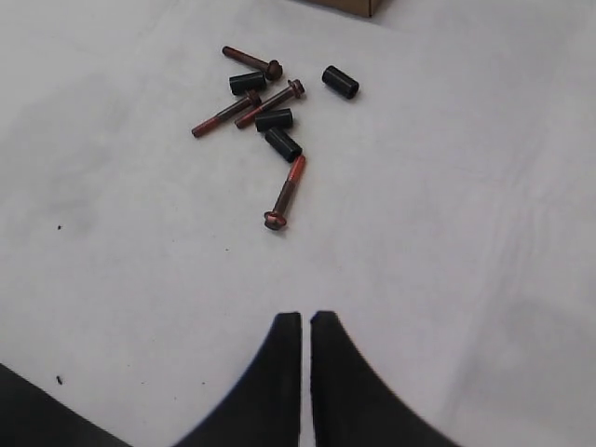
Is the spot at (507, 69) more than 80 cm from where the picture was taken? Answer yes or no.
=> no
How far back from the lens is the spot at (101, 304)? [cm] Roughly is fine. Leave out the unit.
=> 39
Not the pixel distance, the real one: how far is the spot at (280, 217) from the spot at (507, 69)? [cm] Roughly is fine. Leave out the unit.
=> 25
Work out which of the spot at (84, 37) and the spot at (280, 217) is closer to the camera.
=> spot at (280, 217)
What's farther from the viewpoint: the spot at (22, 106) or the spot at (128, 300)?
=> spot at (22, 106)
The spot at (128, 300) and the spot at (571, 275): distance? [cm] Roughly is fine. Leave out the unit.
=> 35
